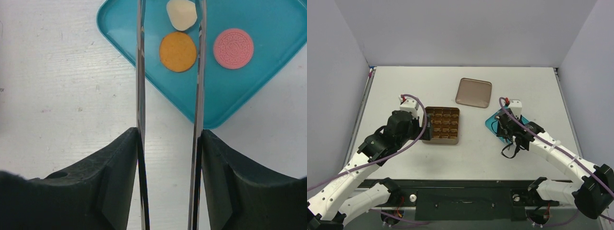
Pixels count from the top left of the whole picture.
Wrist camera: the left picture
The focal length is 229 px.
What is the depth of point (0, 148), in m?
0.270
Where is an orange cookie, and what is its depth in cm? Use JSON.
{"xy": [178, 52], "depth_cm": 25.0}
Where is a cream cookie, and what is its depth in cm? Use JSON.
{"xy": [182, 13], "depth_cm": 23.6}
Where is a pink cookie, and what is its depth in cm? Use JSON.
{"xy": [233, 49], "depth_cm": 25.3}
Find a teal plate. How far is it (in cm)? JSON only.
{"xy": [267, 25], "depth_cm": 25.6}
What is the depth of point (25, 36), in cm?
25.8
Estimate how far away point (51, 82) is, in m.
0.263
